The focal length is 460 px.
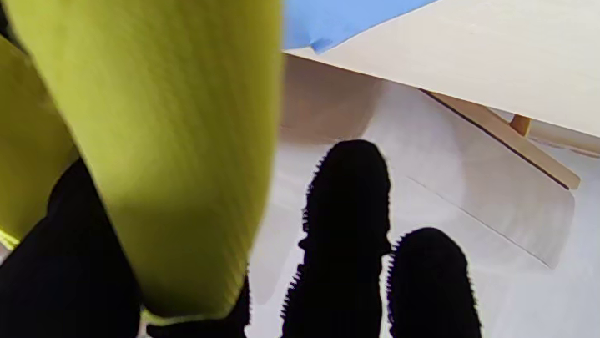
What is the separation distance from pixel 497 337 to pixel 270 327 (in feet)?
0.86

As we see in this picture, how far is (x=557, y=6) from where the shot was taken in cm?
32.9

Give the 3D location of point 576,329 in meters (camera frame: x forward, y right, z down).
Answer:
(0.589, 0.309, 0.185)

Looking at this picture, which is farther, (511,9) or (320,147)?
(320,147)

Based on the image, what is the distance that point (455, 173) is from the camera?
59.8 centimetres

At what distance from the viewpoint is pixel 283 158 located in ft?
1.86

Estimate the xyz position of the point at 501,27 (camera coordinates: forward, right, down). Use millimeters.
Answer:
(369, 139, -101)

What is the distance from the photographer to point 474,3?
0.34 meters

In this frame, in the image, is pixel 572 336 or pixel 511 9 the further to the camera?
pixel 572 336

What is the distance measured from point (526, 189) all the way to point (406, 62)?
0.830 feet

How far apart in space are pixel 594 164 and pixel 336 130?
30.9 cm

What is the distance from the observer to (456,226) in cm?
59.3

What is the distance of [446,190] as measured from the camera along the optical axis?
1.950 feet

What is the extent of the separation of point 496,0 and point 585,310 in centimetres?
42.4

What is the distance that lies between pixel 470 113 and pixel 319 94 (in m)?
0.18

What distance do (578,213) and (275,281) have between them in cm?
36.8

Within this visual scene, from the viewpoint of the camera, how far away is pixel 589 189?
0.62 meters

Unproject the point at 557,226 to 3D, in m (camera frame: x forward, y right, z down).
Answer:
(0.608, 0.295, 0.070)

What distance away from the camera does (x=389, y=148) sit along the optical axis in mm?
589

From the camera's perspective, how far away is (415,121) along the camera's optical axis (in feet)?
1.96
